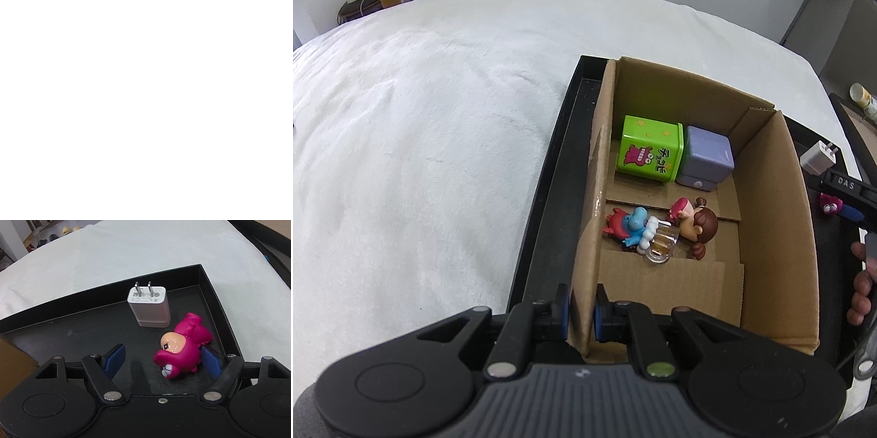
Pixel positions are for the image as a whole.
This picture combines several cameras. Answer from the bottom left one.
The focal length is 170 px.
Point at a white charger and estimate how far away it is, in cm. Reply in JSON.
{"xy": [149, 306], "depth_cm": 15.9}
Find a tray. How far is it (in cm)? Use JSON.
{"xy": [72, 331], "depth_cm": 19.8}
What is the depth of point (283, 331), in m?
0.15
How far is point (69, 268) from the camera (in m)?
0.31
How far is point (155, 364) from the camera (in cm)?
16.0
